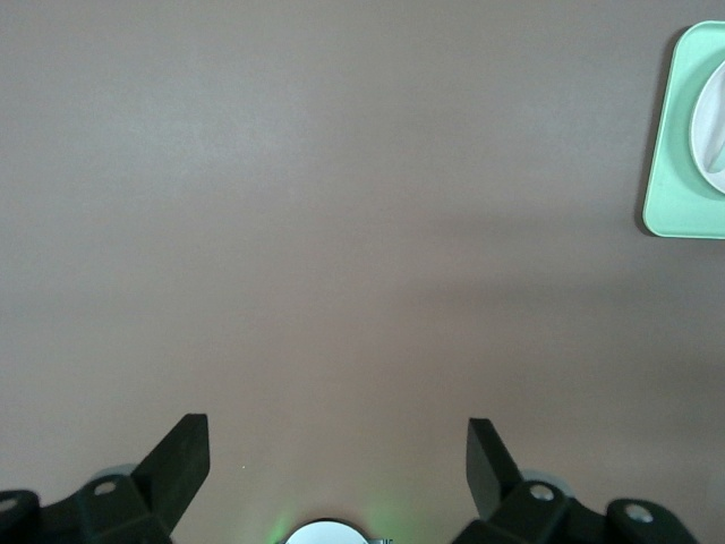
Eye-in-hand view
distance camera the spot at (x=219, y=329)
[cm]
approximately 62.4 cm
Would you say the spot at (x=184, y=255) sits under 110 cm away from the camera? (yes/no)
yes
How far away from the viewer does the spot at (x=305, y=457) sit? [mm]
approximately 671 mm
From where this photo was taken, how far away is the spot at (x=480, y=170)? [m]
approximately 0.582 m
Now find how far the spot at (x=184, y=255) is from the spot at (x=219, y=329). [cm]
approximately 11.4 cm
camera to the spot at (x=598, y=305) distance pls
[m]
approximately 0.625 m
